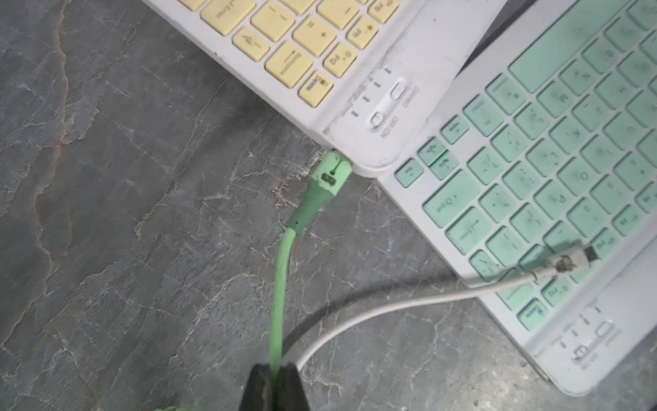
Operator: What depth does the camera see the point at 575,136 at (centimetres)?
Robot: 20.1 cm or so.
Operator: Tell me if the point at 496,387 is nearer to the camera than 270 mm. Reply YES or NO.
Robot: YES
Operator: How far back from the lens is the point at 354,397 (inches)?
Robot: Looks like 7.3 in.
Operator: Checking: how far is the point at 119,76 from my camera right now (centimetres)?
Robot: Somewhere near 17.9 cm.
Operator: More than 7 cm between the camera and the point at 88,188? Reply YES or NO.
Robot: YES
